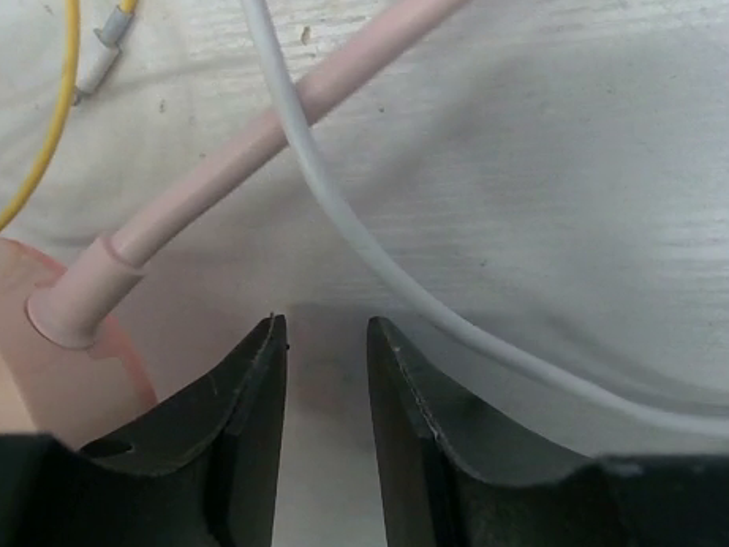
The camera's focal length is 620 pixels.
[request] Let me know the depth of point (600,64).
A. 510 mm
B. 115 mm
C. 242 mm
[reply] B.
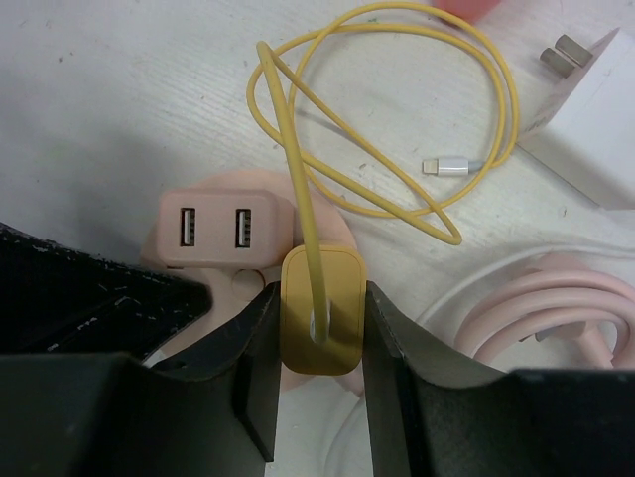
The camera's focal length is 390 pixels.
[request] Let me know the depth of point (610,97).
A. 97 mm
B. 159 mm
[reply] B.
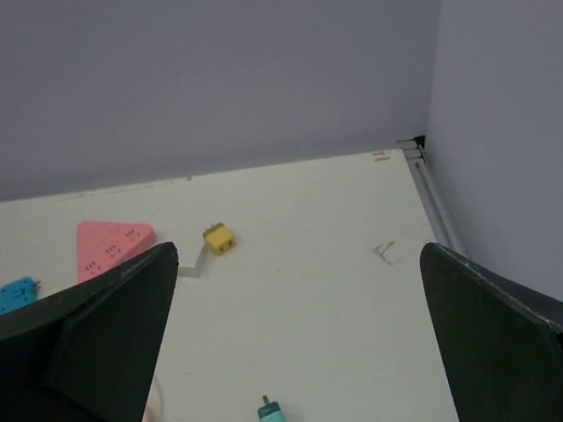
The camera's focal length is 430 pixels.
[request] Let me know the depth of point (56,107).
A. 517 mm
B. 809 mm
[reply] B.
